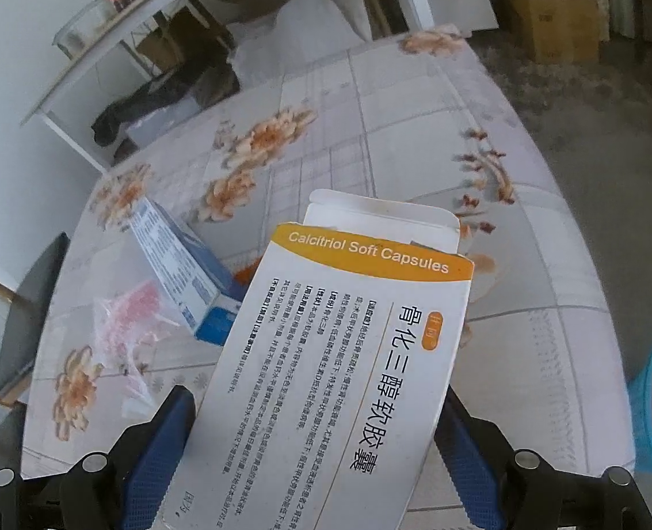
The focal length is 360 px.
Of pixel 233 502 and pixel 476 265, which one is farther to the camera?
pixel 476 265

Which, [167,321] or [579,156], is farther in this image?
[579,156]

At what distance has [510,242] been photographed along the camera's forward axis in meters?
0.214

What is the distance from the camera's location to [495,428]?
0.083 meters

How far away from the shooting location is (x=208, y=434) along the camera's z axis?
0.104m

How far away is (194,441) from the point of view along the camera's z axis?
0.104 metres

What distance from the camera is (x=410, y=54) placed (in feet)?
1.292

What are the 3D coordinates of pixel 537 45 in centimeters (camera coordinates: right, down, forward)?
(77.0, -82.4, 94.7)

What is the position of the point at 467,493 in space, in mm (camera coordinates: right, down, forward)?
(39, 60, 75)

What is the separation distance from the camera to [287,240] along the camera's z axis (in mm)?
135

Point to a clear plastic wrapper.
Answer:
(132, 324)

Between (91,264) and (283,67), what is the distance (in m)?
0.990

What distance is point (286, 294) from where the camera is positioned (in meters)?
0.122

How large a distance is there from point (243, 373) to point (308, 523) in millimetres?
53

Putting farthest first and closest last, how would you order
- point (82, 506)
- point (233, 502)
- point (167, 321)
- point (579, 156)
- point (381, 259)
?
1. point (579, 156)
2. point (167, 321)
3. point (381, 259)
4. point (233, 502)
5. point (82, 506)

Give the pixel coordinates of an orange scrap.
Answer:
(244, 272)

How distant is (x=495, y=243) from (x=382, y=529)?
190 millimetres

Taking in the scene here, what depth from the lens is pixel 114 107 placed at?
1.007m

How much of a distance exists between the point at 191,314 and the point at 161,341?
106mm
